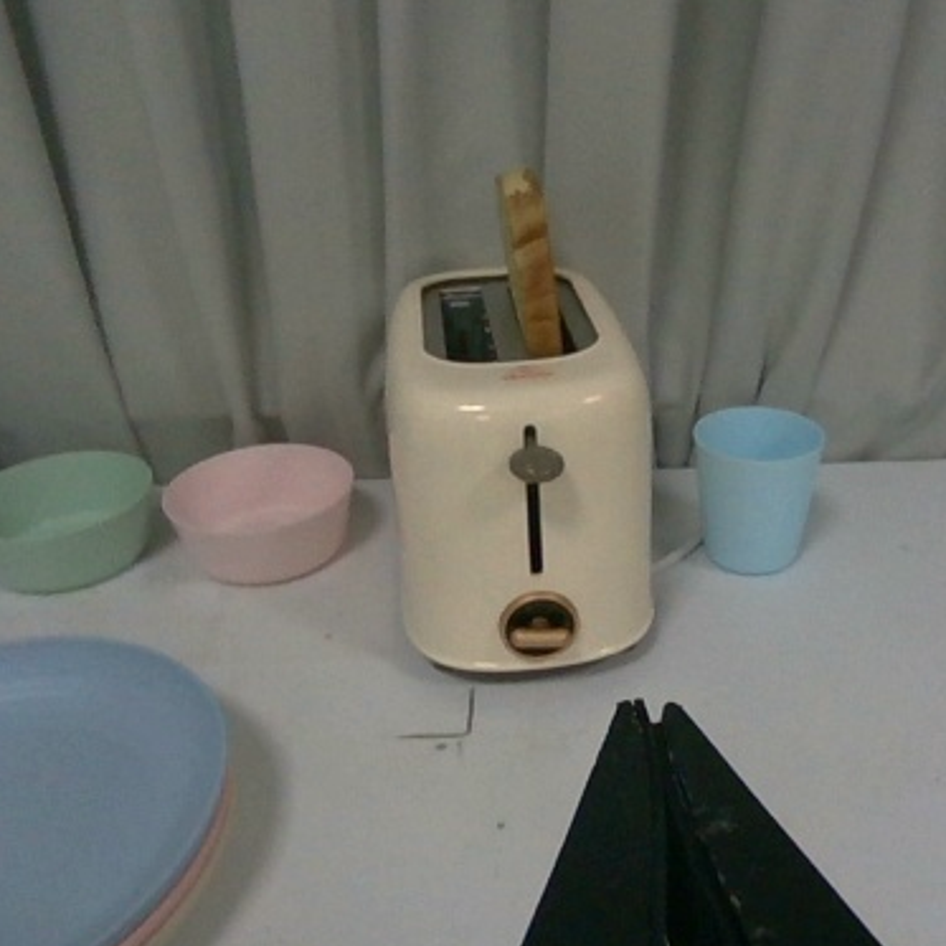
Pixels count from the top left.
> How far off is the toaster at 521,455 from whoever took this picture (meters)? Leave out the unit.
0.442
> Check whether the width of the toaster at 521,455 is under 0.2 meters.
Yes
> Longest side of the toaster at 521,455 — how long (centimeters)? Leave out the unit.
18.8
